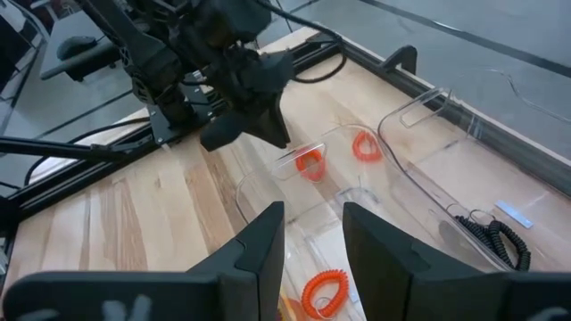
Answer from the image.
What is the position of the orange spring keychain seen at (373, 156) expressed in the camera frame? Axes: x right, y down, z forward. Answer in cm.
(12.7, -1.0, 42.6)
